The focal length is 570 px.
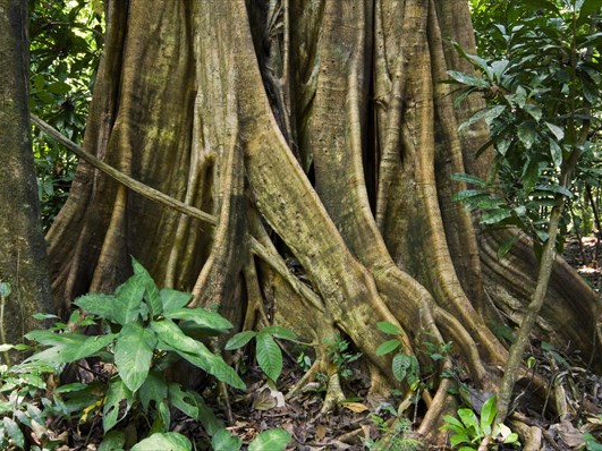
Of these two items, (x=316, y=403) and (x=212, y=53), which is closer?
(x=316, y=403)

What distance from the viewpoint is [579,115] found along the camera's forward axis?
8.91 feet

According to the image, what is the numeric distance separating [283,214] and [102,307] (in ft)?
4.82

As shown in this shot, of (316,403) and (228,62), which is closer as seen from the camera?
(316,403)

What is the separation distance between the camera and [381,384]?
10.9 ft

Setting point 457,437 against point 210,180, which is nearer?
point 457,437

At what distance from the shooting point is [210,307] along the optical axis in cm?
331

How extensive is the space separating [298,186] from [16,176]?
1.68 meters

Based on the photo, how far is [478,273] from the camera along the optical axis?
3.85m

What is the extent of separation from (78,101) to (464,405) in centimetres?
462

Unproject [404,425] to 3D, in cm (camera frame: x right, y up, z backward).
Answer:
(49, -94, -269)

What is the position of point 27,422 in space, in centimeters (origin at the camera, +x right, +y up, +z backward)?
(-121, -87, -252)

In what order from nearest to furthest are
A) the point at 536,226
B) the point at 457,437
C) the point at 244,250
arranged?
the point at 457,437, the point at 536,226, the point at 244,250

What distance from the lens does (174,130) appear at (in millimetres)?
4220

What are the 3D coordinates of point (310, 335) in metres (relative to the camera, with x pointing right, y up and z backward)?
(0.06, -0.71, -3.68)

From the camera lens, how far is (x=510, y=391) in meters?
2.66

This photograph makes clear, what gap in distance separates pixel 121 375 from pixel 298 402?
1.31 meters

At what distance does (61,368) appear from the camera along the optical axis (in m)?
2.76

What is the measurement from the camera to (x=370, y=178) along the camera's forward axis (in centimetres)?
429

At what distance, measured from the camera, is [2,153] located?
280 cm

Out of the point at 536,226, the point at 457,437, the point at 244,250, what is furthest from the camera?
the point at 244,250

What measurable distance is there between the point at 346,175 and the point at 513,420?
1.87 meters

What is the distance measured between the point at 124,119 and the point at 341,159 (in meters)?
1.56
